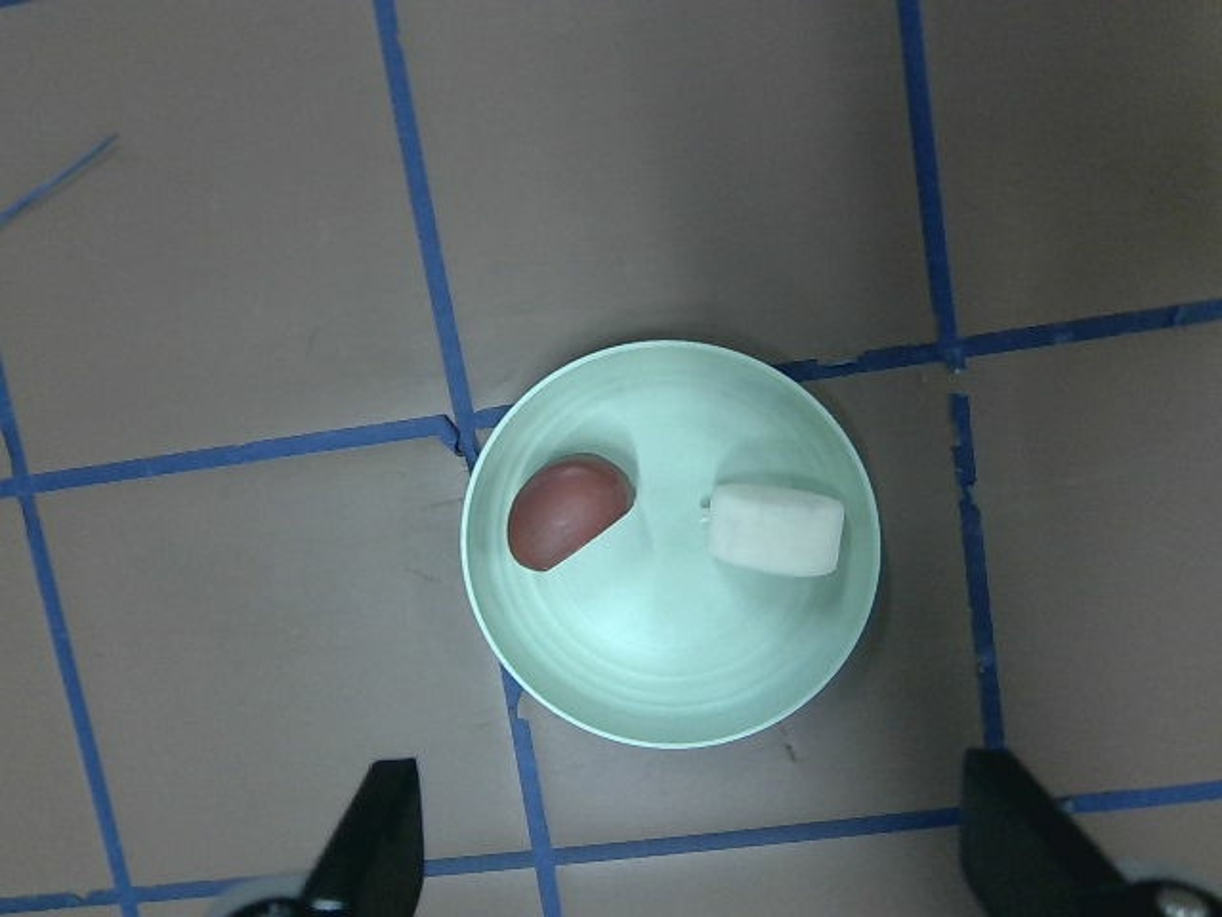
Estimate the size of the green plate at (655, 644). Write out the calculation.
Physical size ~ 19.9 cm
Edge pixels: (463, 543), (879, 543)
Size in pixels = 879 - 463 = 416 px
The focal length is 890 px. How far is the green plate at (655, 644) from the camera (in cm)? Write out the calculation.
Depth = focal length * physical size / size in pixels = 890 * 19.9 / 416 = 42.6 cm
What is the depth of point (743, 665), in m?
0.448
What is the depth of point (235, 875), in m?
0.495
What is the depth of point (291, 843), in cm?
49.0
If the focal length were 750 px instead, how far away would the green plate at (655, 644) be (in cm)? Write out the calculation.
Depth = focal length * physical size / size in pixels = 750 * 19.9 / 416 = 35.9 cm
